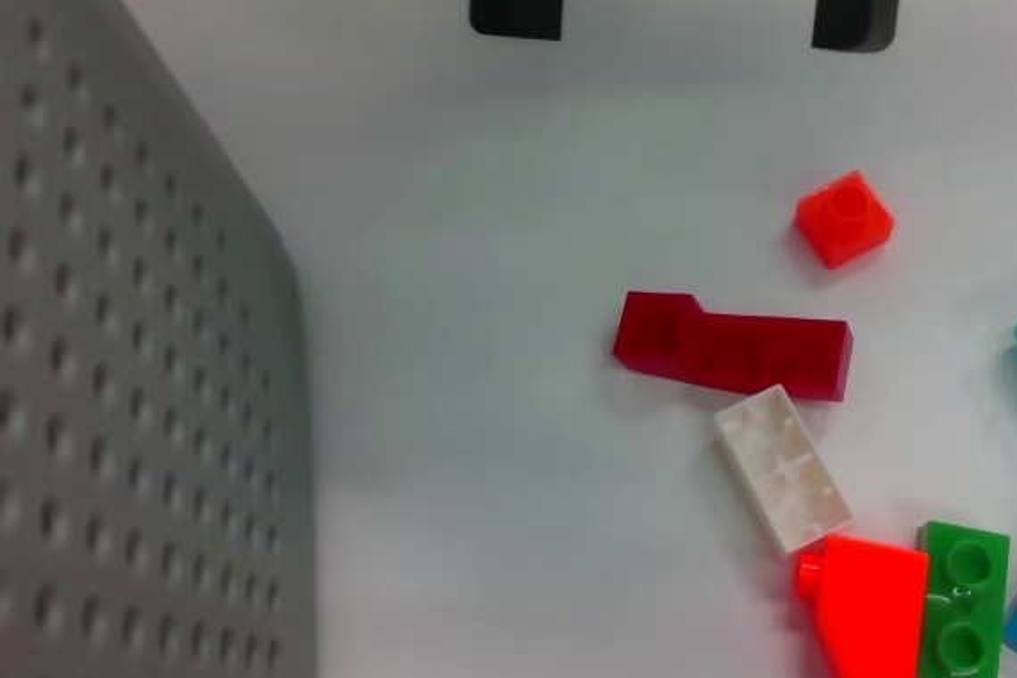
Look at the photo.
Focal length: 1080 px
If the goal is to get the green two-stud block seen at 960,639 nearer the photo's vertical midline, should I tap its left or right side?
right
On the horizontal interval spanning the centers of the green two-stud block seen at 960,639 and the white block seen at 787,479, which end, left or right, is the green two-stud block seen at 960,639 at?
right
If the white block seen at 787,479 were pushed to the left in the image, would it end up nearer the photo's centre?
yes
